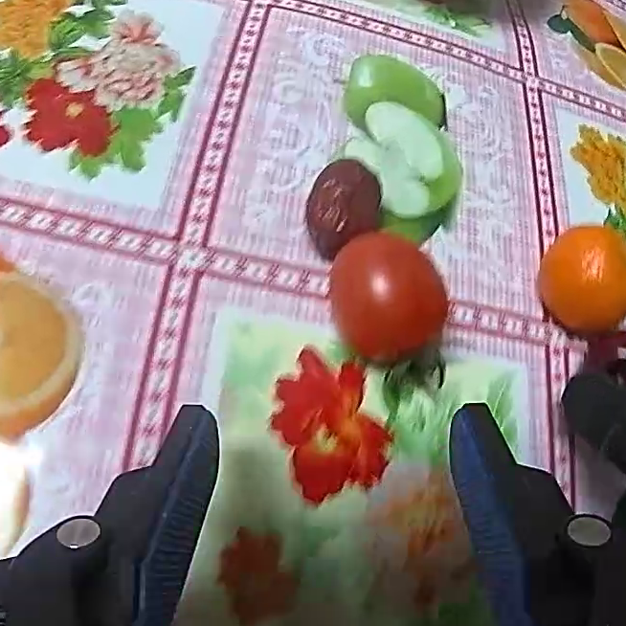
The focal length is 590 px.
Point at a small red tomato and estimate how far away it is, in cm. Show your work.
Location: (386, 283)
Opposite edges: (362, 235), (410, 355)
Apparent span = sqrt((410 - 362)^2 + (355 - 235)^2) = 129 px
Physical span ≈ 3.3 cm
Distance = focal length * physical span / apparent span = 590 * 3.3 / 129 = 15.1 cm
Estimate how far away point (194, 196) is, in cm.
17.5
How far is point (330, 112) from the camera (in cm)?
20.5
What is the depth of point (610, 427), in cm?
13.8
